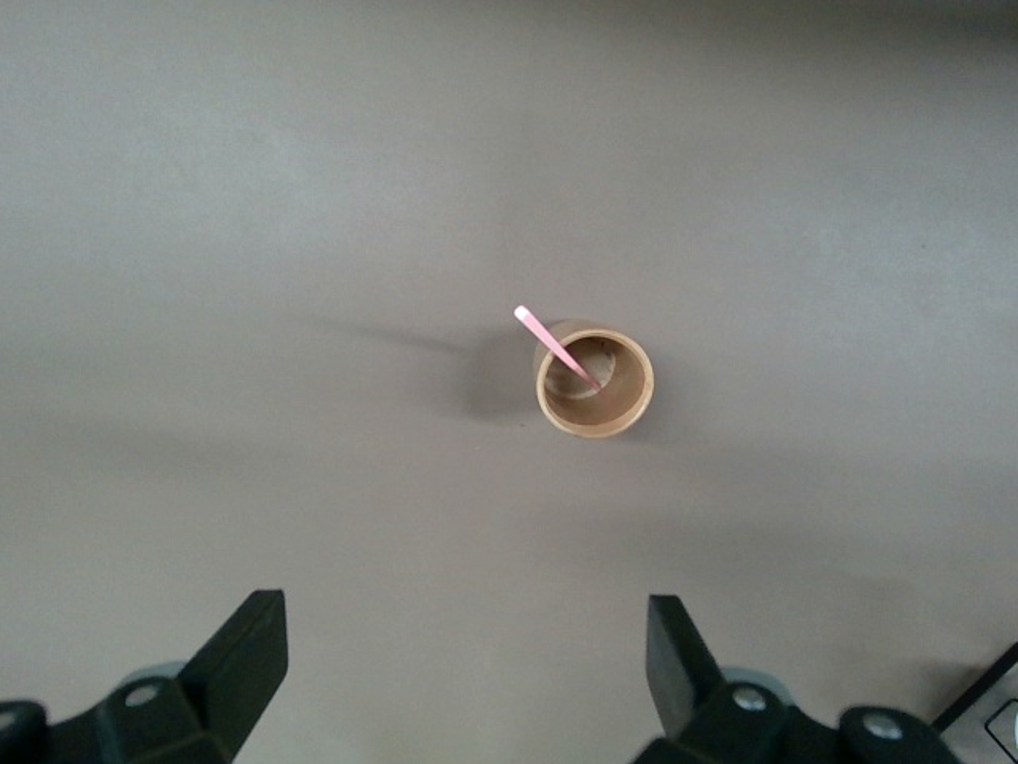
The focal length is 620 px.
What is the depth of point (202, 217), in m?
0.54
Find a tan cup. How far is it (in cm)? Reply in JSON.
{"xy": [592, 413], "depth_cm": 50.2}
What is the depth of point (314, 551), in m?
0.59
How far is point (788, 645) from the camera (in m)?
0.61
